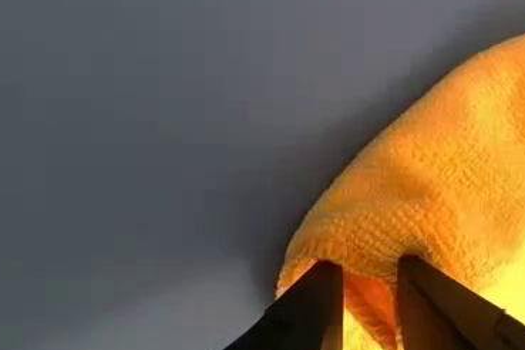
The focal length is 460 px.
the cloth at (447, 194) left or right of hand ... Right.
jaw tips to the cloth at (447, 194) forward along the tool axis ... 1.9 centimetres.
